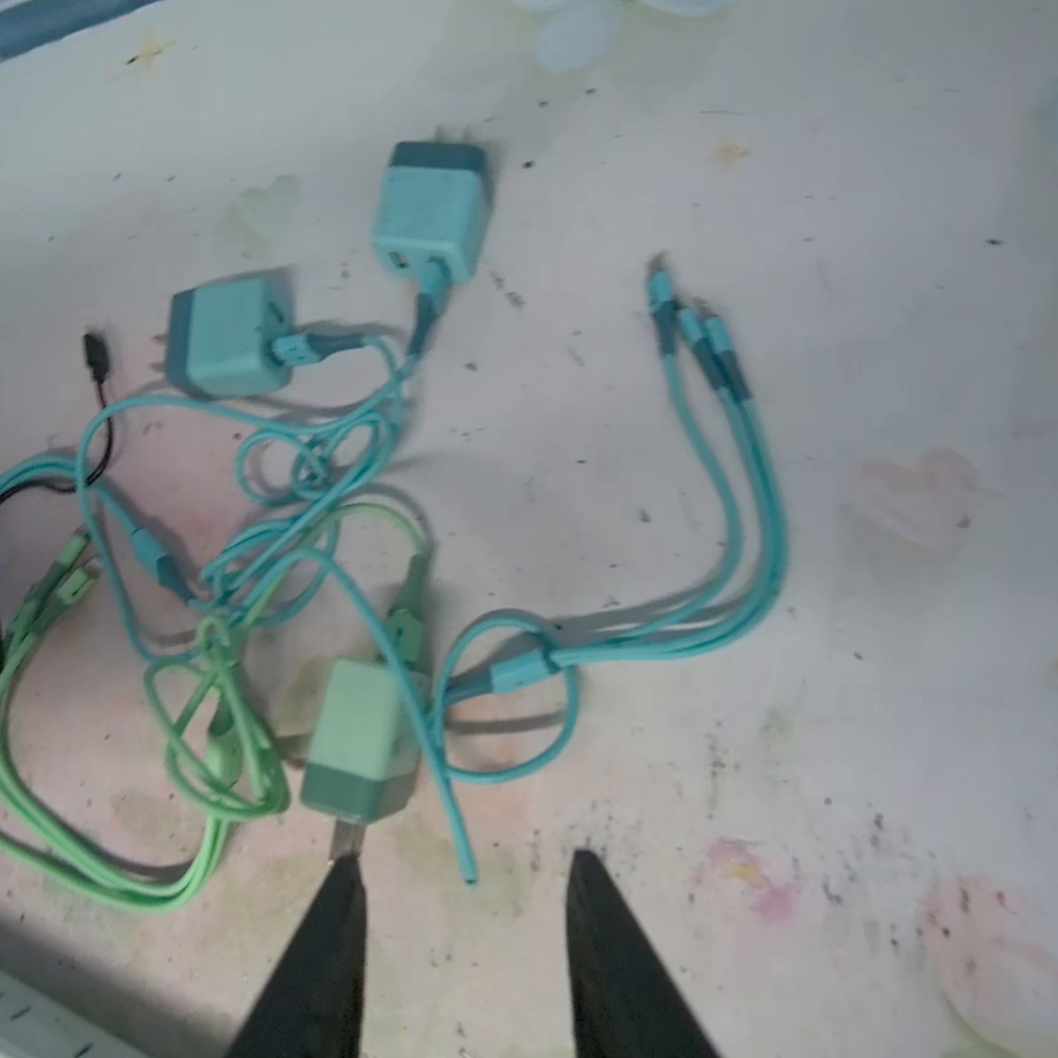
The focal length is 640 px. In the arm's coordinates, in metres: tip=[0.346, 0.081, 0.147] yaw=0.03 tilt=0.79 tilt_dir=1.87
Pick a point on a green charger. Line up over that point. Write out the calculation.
Green charger: at (364, 744)
Where the gripper would land: (549, 792)
Gap right in the picture ≈ -0.053 m
Gap up in the picture ≈ 0.016 m
Picture right, in the arm's axes = (cos(yaw), sin(yaw)) = (cos(0.03), sin(0.03)) = (1.000, 0.030)
Picture up, in the arm's axes = (-sin(yaw), cos(yaw)) = (-0.030, 1.000)
Move = gap right × picture right + gap up × picture up = -0.053 × (1.000, 0.030) + 0.016 × (-0.030, 1.000) = (-0.053, 0.014) m
Target = tip + move = (0.346, 0.081) + (-0.053, 0.014) = (0.293, 0.095) m
Length of the move = √((-0.053)² + 0.014²) = 0.055 m
Already lined up (within 0.02 m)? 0.055 ≥ 0.02, so no
